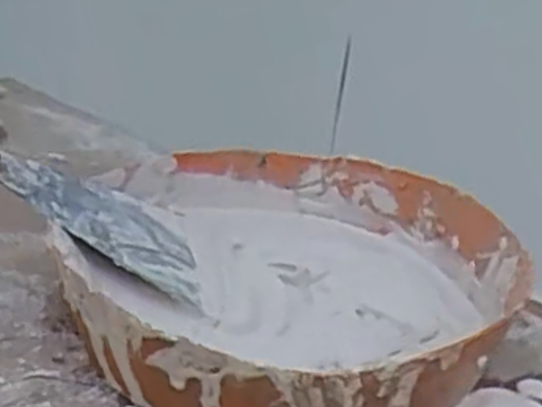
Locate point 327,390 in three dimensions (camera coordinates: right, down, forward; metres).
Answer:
(0.018, 0.061, 0.307)

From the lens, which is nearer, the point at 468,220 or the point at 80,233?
the point at 80,233

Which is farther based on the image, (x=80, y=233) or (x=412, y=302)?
(x=412, y=302)

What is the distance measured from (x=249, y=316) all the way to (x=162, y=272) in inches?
1.55

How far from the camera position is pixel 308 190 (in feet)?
1.525

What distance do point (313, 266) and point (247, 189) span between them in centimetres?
5.8

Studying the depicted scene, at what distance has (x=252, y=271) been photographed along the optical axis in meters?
0.415

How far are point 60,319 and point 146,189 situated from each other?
0.078 m

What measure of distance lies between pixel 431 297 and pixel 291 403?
123 millimetres

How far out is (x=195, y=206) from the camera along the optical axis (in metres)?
0.444

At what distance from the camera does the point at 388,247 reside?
44.0cm

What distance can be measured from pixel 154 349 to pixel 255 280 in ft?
0.331

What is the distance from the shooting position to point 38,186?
14.62 inches

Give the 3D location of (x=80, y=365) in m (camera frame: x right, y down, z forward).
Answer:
(-0.073, 0.062, 0.355)

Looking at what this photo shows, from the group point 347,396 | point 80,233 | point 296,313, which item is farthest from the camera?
point 296,313

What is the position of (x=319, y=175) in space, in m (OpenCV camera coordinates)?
(0.024, -0.014, 0.460)

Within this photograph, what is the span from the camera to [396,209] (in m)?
0.450

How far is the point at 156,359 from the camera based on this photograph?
315mm

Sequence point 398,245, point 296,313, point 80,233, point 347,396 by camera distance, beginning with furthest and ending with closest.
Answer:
point 398,245
point 296,313
point 80,233
point 347,396

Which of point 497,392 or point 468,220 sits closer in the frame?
point 497,392

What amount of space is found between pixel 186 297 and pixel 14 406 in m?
0.082

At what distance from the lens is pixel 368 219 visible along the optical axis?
0.456 metres

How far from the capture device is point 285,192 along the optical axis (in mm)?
468
